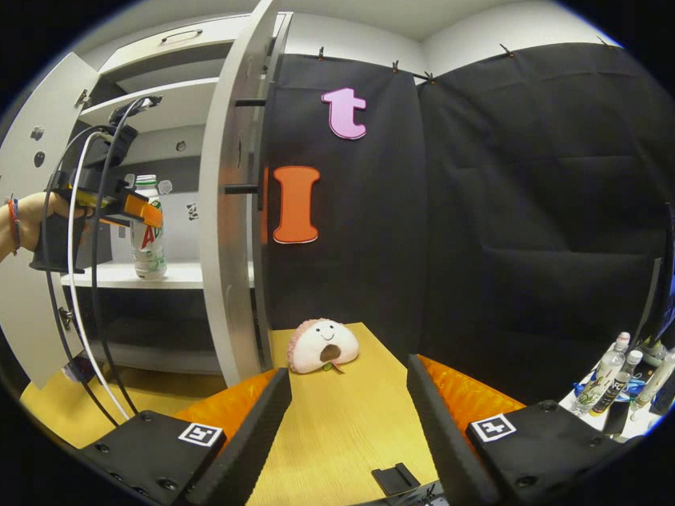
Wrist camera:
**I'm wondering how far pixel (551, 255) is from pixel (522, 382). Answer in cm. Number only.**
55.9

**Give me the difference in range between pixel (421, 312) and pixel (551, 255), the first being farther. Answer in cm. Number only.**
43.7

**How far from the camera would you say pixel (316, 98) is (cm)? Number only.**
85.6

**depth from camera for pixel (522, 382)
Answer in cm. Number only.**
66.8

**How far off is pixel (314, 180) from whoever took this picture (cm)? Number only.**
87.8

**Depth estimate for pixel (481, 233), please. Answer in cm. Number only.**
85.1

